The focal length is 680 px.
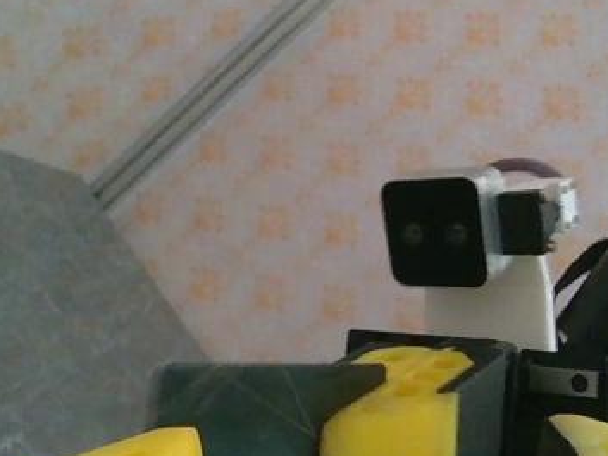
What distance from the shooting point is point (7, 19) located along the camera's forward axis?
69.3 centimetres

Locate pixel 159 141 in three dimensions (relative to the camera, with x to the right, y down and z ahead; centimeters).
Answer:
(-19.7, -12.0, 95.6)

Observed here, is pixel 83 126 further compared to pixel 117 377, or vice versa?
pixel 83 126

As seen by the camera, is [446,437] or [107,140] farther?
[107,140]

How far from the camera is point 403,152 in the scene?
0.853 meters

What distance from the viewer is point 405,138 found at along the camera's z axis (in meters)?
0.855

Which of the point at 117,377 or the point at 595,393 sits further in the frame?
the point at 117,377

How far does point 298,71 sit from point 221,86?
0.108 m

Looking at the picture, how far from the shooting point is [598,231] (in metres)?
0.749

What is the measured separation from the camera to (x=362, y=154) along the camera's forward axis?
873 millimetres

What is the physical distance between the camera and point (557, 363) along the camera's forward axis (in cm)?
22.2

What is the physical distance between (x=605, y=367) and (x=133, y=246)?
829mm

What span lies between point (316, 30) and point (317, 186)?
221mm

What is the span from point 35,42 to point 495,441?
0.683 meters

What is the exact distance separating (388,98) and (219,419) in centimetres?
76.6

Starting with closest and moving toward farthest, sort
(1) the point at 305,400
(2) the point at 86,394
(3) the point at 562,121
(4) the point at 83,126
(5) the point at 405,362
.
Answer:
1. (1) the point at 305,400
2. (5) the point at 405,362
3. (2) the point at 86,394
4. (3) the point at 562,121
5. (4) the point at 83,126

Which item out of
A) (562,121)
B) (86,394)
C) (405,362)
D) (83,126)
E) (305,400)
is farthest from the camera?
(83,126)

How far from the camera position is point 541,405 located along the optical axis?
22.3cm

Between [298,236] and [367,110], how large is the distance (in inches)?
7.37

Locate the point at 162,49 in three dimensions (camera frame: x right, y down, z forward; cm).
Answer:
(-17.4, -22.4, 85.6)

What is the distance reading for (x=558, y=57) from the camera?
79.8 cm

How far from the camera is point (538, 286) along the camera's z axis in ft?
0.786

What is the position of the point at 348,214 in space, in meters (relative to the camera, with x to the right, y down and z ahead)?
(0.059, -0.018, 0.867)
